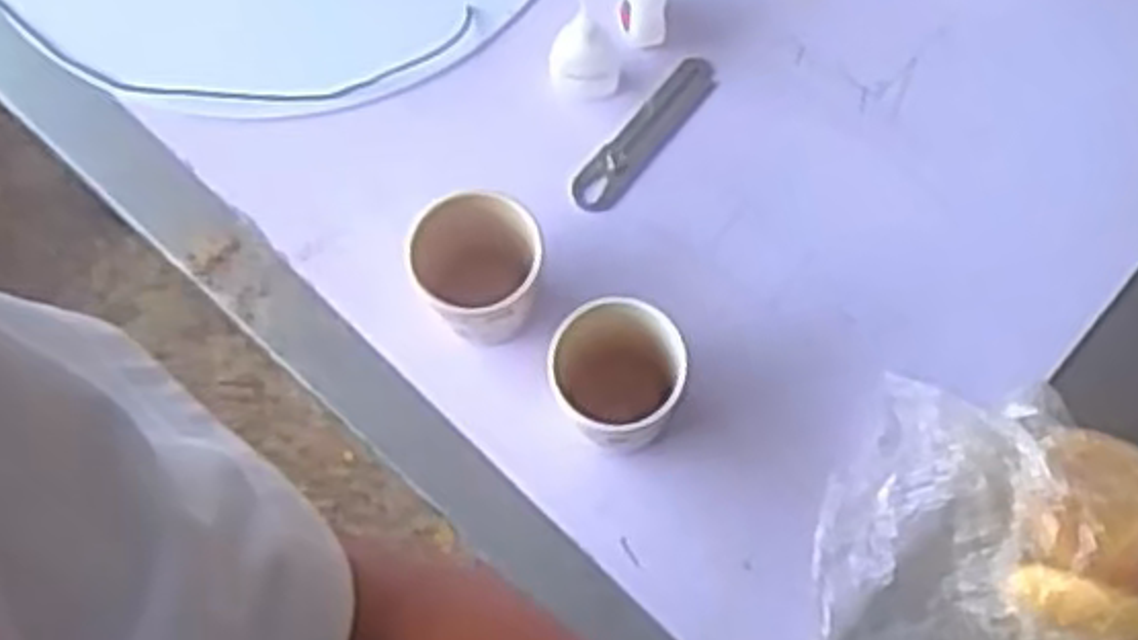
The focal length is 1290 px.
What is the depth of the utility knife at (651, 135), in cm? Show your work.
Edges: (711, 63), (578, 207)
Real span parallel to the image plane ≈ 13.0 cm
Span in pixels = √((711 − 578)² + (207 − 63)²) = 196 px
Depth = focal length × real span / span in pixels = 1290 × 13.0 / 196 = 85.6 cm
